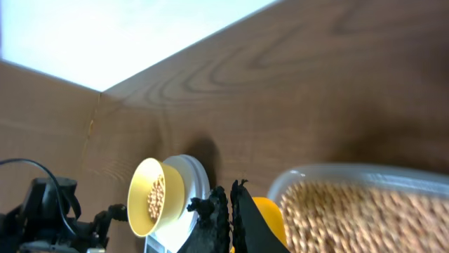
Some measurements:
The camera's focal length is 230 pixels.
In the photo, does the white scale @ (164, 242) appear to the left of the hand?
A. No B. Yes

B. Yes

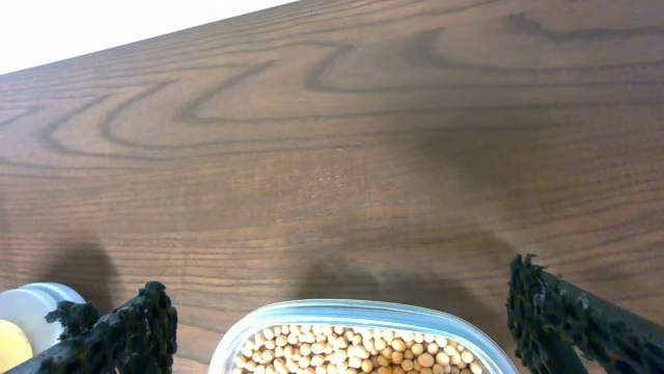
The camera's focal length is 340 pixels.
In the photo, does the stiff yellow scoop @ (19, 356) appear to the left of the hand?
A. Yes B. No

A. Yes

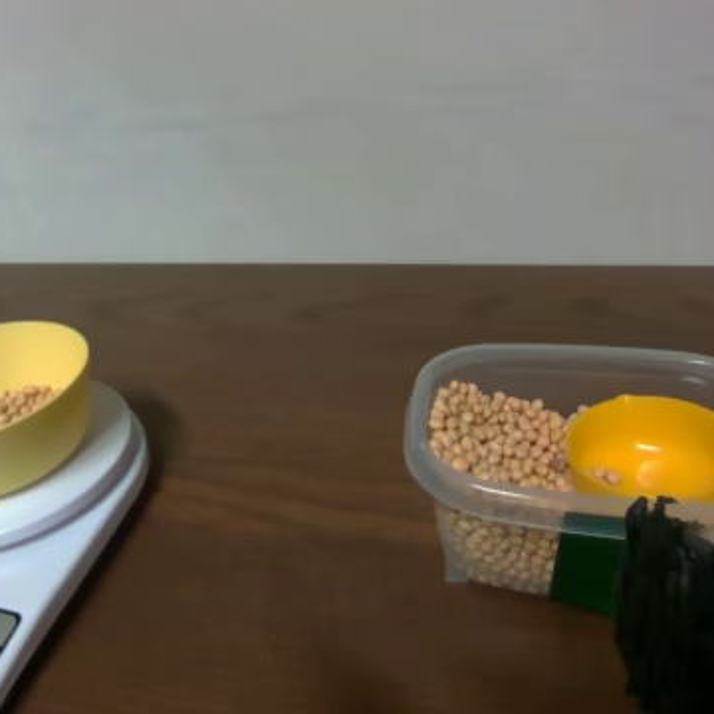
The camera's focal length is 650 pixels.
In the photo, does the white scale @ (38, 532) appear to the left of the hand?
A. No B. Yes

B. Yes

